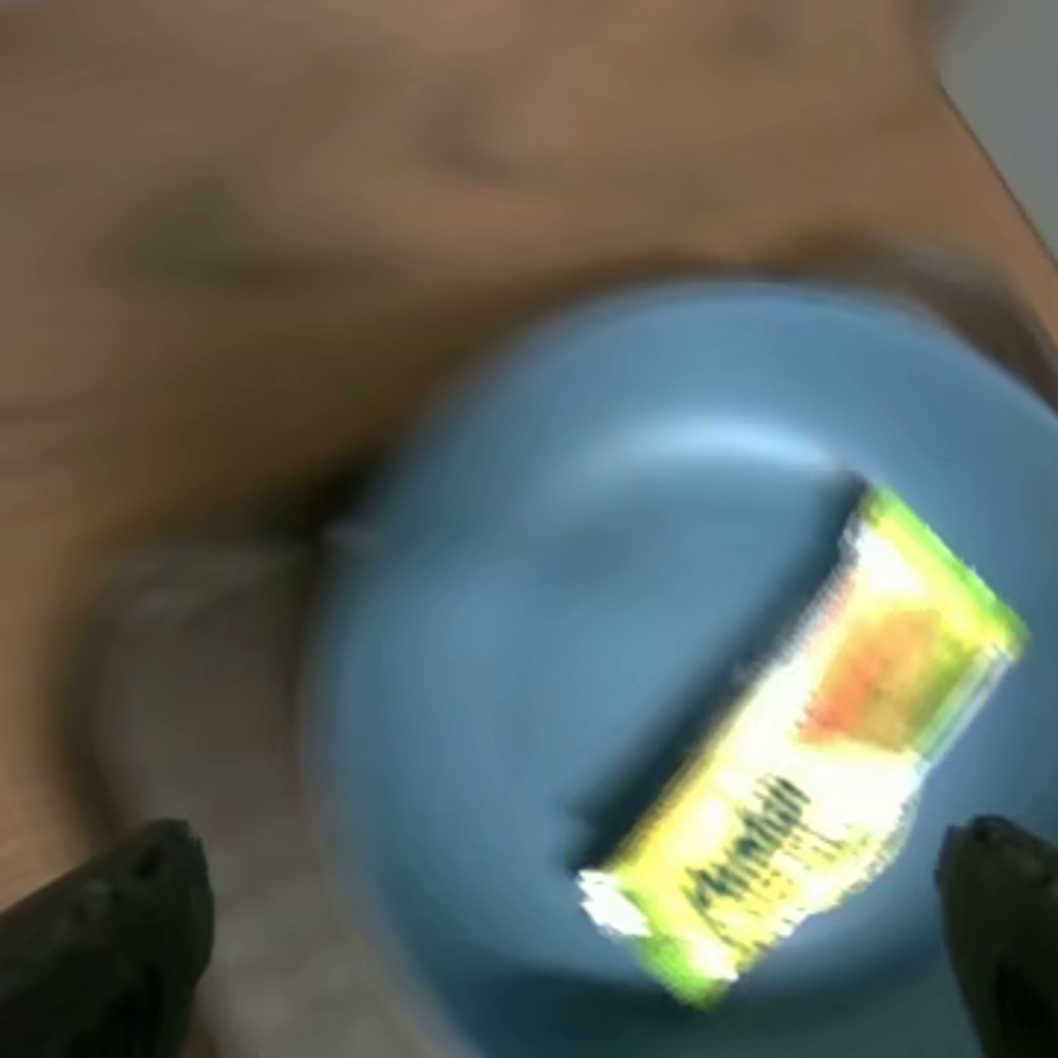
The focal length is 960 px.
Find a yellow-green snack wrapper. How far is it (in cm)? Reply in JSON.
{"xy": [777, 824], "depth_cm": 23.4}
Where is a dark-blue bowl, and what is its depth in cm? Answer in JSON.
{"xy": [601, 524], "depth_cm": 26.6}
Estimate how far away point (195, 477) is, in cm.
26.1
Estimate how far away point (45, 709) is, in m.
0.242
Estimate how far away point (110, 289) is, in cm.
27.1
